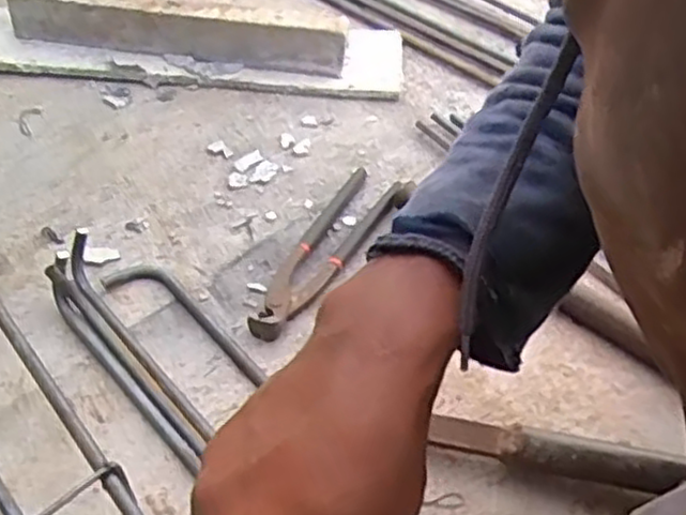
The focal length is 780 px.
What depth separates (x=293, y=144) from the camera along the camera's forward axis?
80.6 centimetres

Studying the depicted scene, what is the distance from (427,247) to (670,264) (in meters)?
0.154

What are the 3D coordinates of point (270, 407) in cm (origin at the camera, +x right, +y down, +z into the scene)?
(-3.0, 6.2, 32.3)

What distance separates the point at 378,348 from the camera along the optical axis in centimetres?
31.2

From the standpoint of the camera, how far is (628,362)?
620mm

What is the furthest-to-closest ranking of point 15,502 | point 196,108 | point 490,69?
point 490,69
point 196,108
point 15,502

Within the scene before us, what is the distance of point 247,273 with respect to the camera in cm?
67.2

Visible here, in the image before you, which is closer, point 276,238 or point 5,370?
point 5,370

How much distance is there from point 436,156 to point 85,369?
41.2 centimetres

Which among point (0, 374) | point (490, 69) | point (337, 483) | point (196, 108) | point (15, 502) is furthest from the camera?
point (490, 69)

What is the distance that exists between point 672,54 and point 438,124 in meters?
0.696

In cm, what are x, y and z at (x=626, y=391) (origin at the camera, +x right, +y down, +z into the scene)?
(21.5, 10.1, 60.1)

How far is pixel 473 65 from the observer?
94.2 centimetres

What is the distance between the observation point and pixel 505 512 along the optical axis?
526 mm

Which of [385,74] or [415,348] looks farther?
[385,74]

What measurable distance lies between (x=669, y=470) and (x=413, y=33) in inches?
24.73

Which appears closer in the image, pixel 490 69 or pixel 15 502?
pixel 15 502

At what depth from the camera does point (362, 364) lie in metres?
0.311

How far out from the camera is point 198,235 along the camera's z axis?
698 mm

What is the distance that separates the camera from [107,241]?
685 millimetres

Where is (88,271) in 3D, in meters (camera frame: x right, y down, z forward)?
(-0.215, 0.012, 0.657)

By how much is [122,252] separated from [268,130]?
224mm

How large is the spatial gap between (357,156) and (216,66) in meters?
0.211
